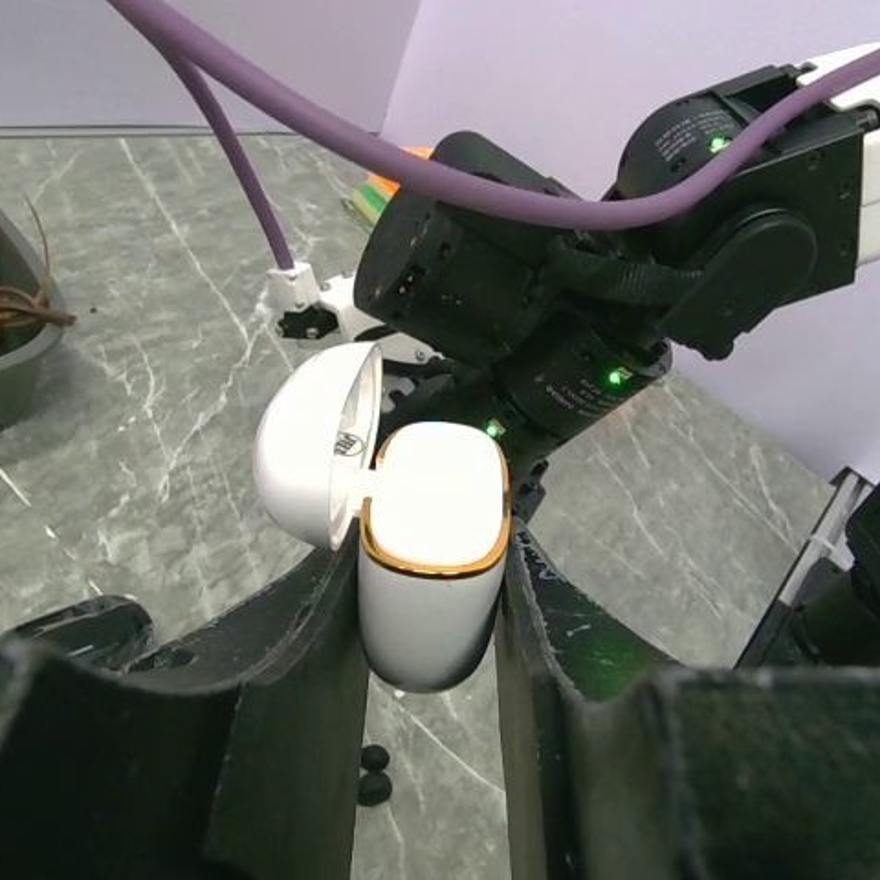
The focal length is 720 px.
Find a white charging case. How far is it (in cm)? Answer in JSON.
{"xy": [431, 512], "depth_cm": 12.0}
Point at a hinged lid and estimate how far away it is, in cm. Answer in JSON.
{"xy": [318, 429], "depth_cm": 12.1}
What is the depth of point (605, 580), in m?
0.489
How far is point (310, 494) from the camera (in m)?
0.118
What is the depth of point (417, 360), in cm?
34.9
